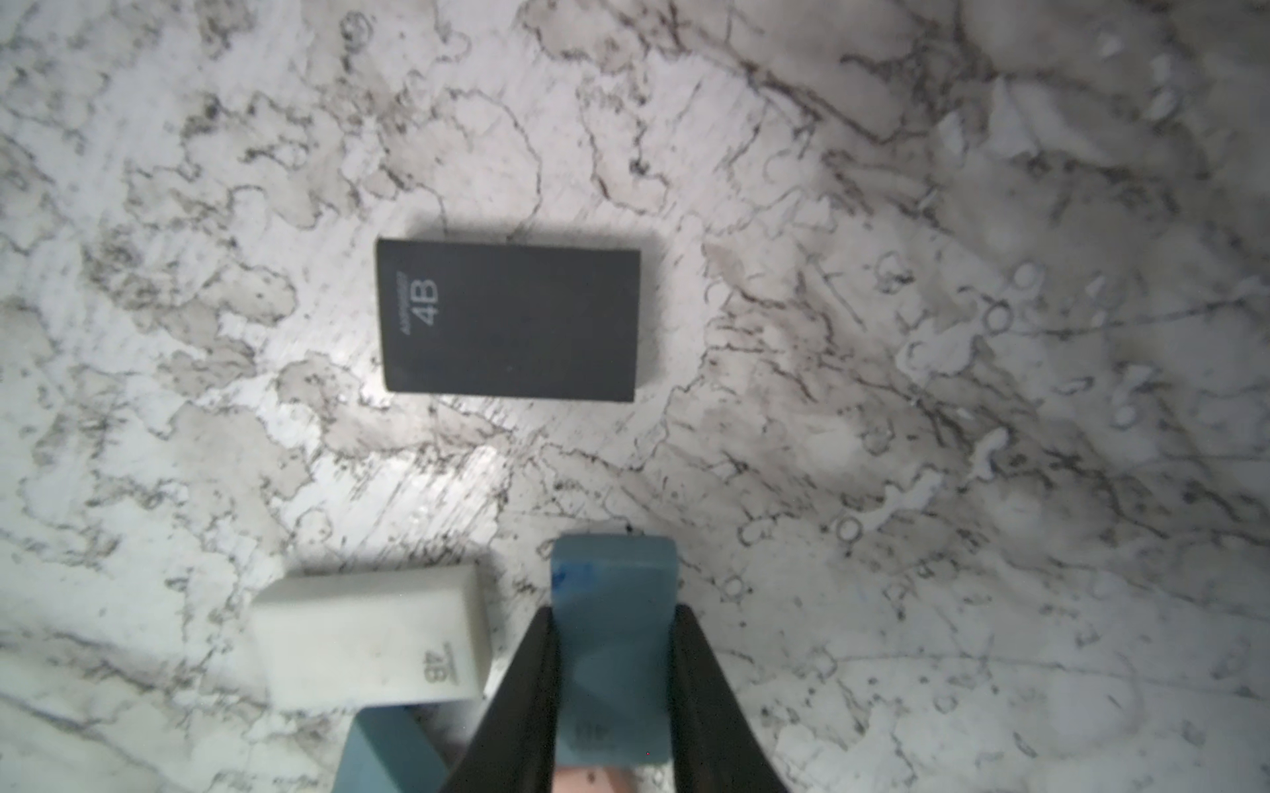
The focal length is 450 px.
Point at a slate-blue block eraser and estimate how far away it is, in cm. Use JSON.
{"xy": [612, 597], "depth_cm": 8.5}
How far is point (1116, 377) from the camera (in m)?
0.089
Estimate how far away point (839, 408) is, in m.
0.091
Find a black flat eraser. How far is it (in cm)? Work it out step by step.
Position in the image: (509, 320)
Edge pixels: (379, 315), (638, 326)
Size in pixels = √((638 - 379)² + (326 - 315)²) = 259 px
Real size ≈ 4.6 cm
Depth = focal length × real size / size in pixels = 450 × 4.6 / 259 = 8.0 cm
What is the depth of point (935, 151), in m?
0.082
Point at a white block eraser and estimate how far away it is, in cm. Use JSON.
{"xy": [372, 637], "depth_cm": 9.4}
